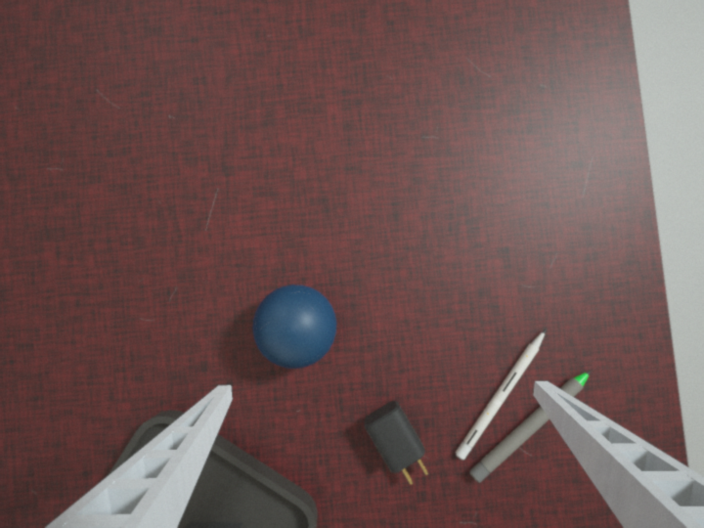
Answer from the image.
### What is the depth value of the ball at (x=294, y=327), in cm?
The camera is 25.6 centimeters from the ball at (x=294, y=327).

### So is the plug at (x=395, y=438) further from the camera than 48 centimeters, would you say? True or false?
False.

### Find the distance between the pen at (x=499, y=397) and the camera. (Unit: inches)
Roughly 11.9 inches from the viewpoint.

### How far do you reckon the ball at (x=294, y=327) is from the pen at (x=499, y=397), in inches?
Around 6.3 inches, point to point.

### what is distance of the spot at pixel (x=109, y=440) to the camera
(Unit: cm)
The depth is 30.7 centimeters.

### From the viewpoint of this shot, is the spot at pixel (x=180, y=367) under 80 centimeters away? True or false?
True.

